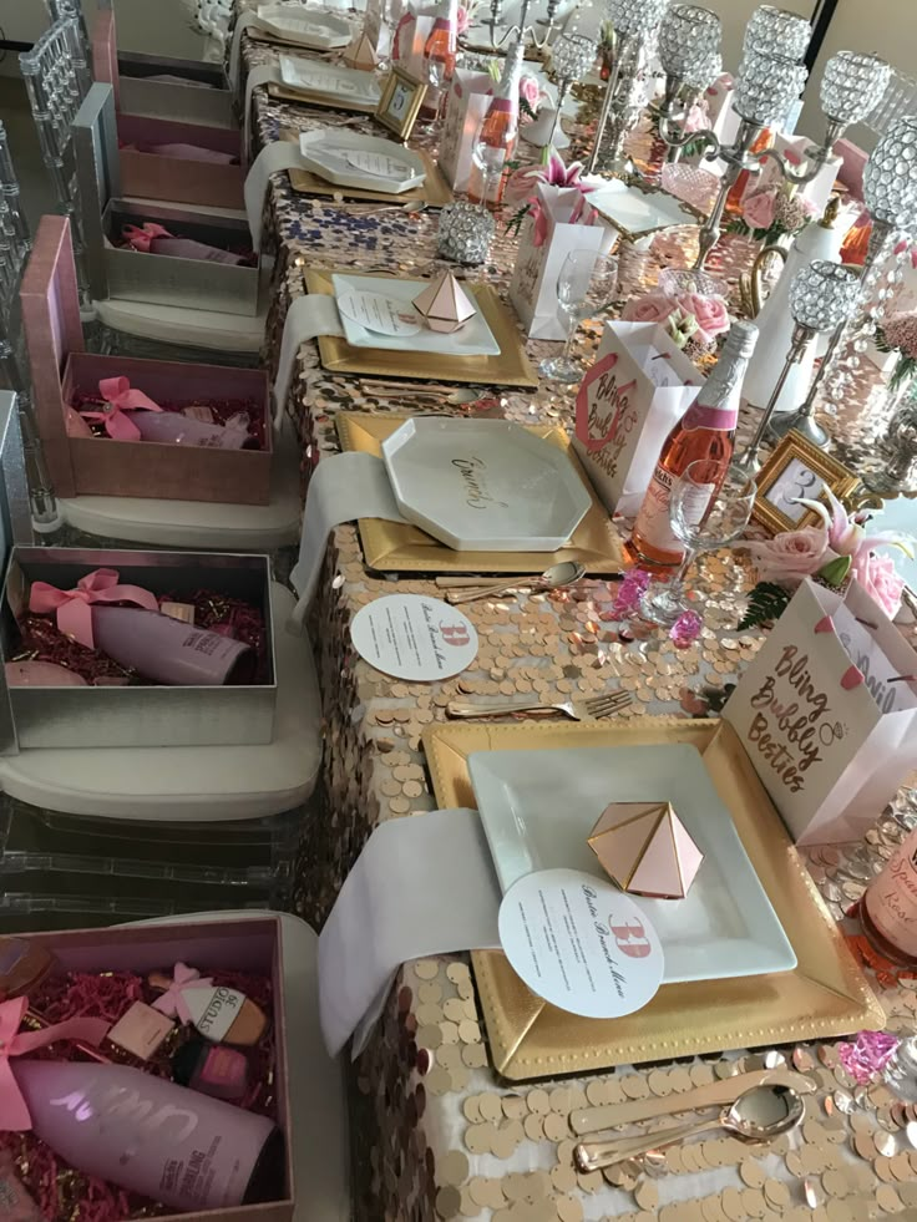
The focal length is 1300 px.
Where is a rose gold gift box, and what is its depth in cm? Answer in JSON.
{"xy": [146, 376], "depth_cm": 173.2}
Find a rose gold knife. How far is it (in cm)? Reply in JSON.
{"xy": [684, 1099], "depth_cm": 87.0}
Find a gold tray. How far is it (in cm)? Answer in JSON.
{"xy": [674, 1005], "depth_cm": 90.9}
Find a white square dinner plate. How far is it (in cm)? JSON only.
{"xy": [568, 814], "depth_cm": 99.9}
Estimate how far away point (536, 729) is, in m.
1.066
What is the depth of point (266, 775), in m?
1.314
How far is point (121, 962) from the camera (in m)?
1.112
